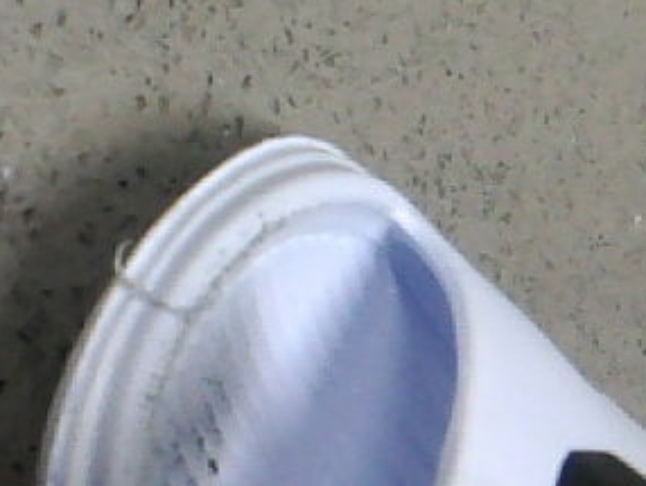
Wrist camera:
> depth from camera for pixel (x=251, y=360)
It's roughly 160 mm from the lens.
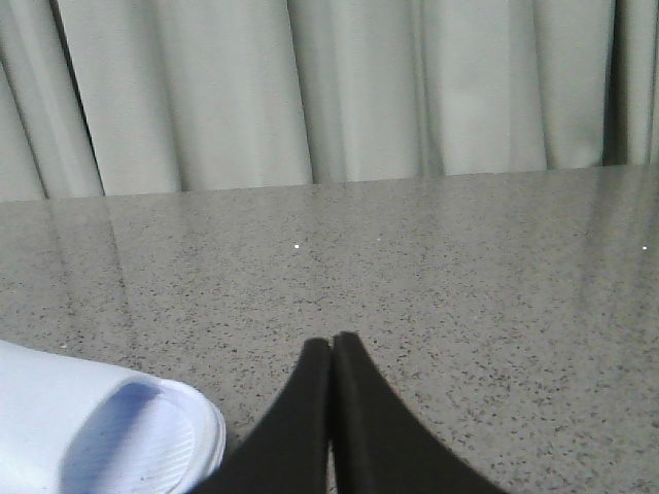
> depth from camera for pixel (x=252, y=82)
It's roughly 596 mm from the lens.
